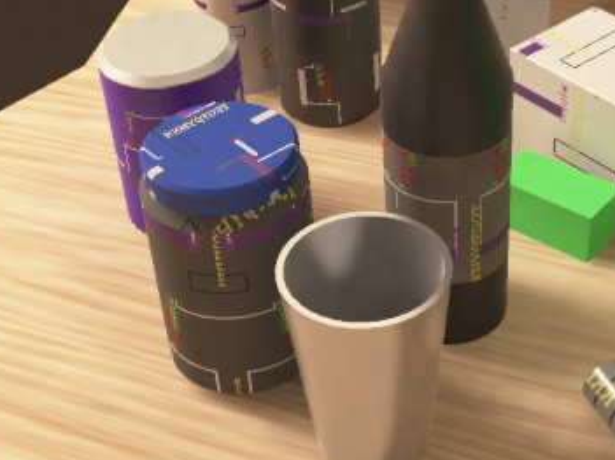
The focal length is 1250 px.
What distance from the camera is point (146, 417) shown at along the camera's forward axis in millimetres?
599

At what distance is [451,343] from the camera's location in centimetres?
62.0

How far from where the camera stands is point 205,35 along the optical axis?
2.152 ft

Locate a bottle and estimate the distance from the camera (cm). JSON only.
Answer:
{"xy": [451, 102], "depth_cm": 53.2}

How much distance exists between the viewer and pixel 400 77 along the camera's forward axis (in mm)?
539

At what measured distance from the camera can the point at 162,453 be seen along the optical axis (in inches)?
22.87

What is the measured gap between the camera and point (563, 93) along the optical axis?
2.202 ft

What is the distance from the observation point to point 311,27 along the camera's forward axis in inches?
28.60

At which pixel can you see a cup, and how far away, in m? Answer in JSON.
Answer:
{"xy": [368, 362], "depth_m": 0.499}

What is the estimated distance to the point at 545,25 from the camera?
31.07 inches
